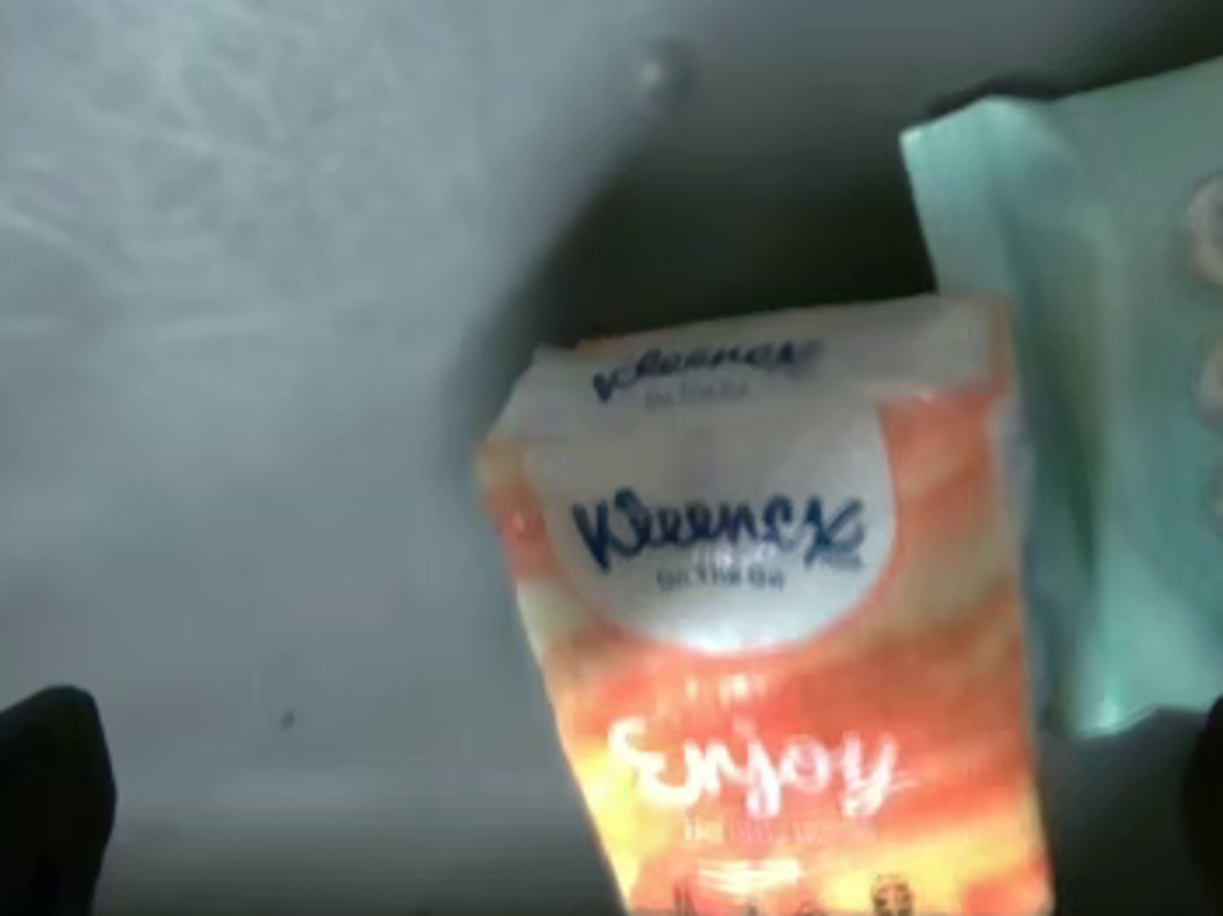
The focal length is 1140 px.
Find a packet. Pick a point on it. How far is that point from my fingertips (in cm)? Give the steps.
Where the fingertips would meet: pixel (625, 756), depth ≈ 9.5 cm
Packet: pixel (749, 470), depth ≈ 11.2 cm
Forward = object depth - fingertip depth = 11.2 - 9.5 = 1.7 cm
Right of the fingertips ≈ 1.2 cm
Down from the fingertips ≈ -2.2 cm
Total distance = √(forward² + right² + down²) = √(1.7² + 1.2² + (-2.2)²) = 3.0 cm
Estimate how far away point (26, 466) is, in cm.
14.6
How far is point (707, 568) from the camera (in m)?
0.115
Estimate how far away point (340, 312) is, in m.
0.137
